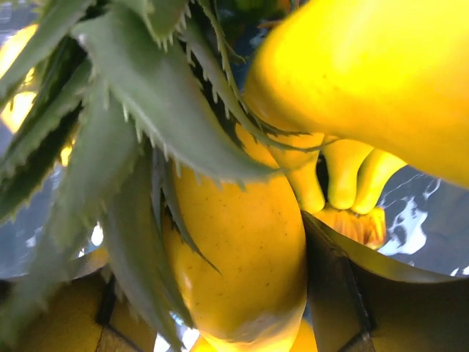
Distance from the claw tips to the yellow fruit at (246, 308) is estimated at six centimetres.
